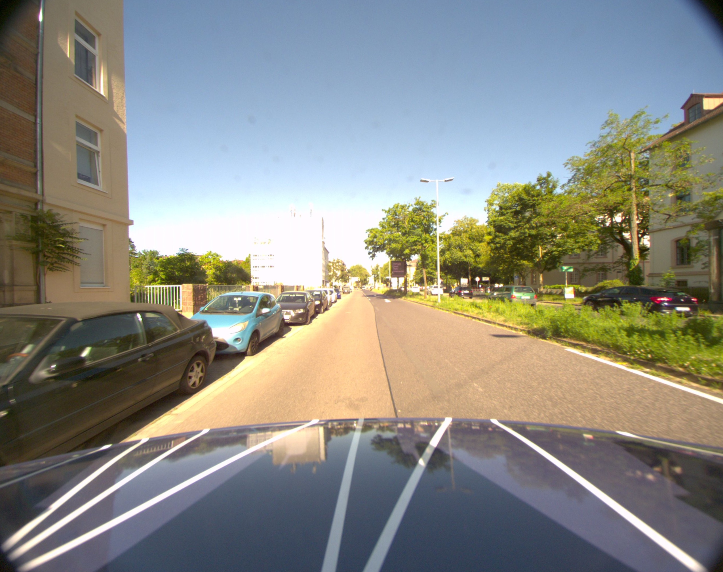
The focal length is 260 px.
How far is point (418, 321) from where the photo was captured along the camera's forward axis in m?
11.7

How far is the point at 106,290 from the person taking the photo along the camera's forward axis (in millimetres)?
10113

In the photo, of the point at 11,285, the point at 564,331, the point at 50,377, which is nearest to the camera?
the point at 50,377

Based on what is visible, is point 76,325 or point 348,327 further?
point 348,327

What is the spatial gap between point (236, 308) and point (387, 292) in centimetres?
4007

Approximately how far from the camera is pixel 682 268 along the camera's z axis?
69.7ft

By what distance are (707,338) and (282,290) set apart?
23.8m

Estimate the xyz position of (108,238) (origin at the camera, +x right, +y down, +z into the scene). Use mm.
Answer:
(-9969, -1870, 10231)

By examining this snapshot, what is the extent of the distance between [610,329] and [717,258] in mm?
11521

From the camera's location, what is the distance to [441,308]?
15.5 meters

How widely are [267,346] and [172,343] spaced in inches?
162

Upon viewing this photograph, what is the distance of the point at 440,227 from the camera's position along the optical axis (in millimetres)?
22569

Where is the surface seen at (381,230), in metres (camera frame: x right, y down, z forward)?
(2.57, -7.07, 33.20)

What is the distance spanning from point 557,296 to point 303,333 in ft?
88.7

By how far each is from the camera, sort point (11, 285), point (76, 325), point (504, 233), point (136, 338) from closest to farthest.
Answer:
point (76, 325) → point (136, 338) → point (11, 285) → point (504, 233)

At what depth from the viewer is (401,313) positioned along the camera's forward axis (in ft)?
49.9

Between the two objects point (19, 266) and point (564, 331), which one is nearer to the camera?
point (564, 331)

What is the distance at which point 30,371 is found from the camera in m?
2.10

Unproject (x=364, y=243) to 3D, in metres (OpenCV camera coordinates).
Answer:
(0.43, -5.29, 32.24)

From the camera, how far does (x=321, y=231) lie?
76251 mm

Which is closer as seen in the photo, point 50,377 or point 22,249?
point 50,377

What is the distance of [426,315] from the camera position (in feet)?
44.7

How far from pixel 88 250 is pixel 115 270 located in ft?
3.61
